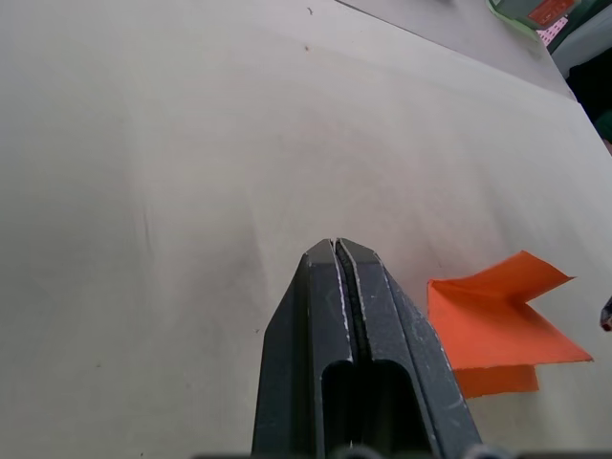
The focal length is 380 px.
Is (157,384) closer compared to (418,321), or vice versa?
(418,321)

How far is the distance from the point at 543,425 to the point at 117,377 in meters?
0.194

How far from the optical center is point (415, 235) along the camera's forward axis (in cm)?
19.8

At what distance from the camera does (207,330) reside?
0.398 feet

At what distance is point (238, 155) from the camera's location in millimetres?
162

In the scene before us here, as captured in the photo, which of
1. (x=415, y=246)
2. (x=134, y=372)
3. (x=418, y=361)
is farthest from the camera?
(x=415, y=246)

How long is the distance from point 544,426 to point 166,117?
0.740ft

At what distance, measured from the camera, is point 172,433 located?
104mm

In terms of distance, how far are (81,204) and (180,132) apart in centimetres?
4.9

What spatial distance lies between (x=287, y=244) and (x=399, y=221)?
0.072 m

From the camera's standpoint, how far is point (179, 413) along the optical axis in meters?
0.107

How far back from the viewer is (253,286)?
13.6cm

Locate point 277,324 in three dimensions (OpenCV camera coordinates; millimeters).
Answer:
(-6, 18, 70)

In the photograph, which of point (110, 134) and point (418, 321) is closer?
point (418, 321)

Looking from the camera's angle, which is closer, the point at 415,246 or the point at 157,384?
the point at 157,384

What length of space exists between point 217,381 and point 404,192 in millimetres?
143

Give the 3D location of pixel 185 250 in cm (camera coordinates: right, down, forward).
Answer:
(-4.2, 0.8, 13.0)

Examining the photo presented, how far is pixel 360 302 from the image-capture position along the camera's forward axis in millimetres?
68

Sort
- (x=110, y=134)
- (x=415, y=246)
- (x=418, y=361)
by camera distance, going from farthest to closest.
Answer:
(x=415, y=246)
(x=110, y=134)
(x=418, y=361)

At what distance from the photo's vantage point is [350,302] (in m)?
0.070

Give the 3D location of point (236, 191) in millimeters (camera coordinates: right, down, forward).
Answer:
(-29, -14, 152)

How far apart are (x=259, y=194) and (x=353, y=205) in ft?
0.164

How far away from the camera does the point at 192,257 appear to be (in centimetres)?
13.0
